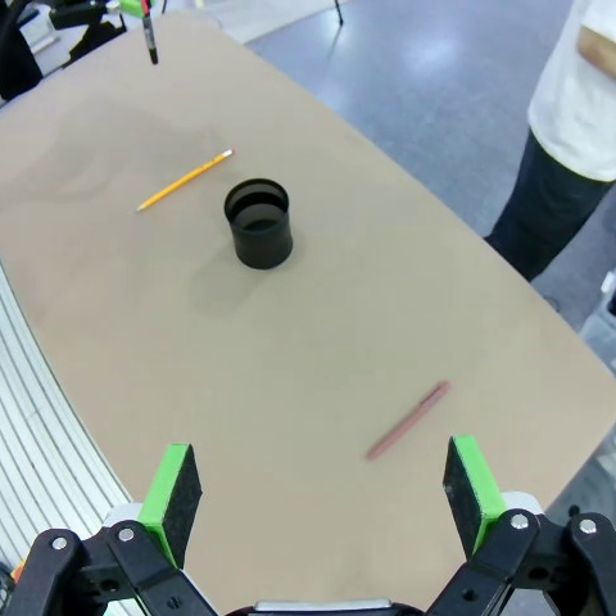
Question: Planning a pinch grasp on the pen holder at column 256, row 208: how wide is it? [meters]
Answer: 0.071 m.

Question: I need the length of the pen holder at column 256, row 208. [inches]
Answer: 4.7 in.

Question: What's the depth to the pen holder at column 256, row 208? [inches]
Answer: 24.1 in.

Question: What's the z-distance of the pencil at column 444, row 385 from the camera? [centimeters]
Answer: 57.4 cm.

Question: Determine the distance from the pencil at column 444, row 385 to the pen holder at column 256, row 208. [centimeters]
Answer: 33.9 cm.

